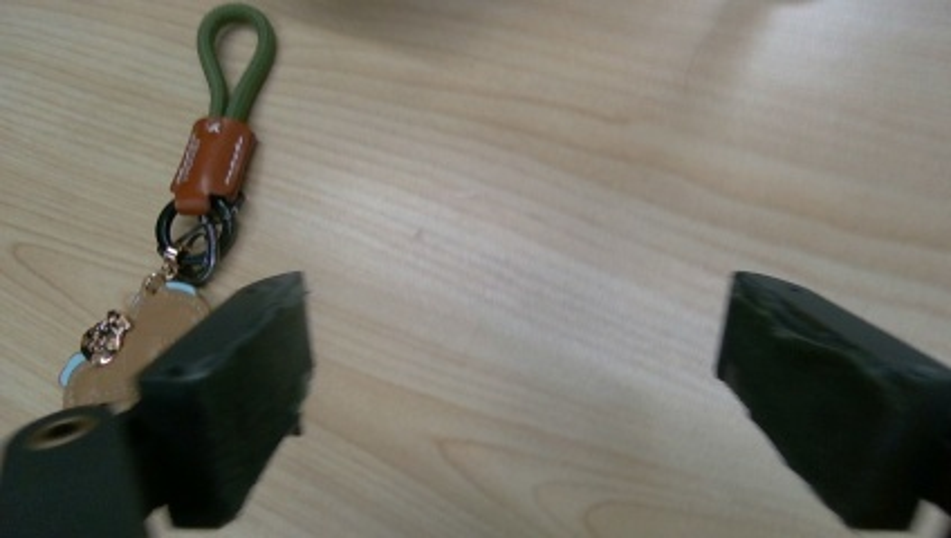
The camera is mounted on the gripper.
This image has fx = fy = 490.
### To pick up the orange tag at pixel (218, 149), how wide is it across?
The orange tag at pixel (218, 149): about 2.3 centimeters.

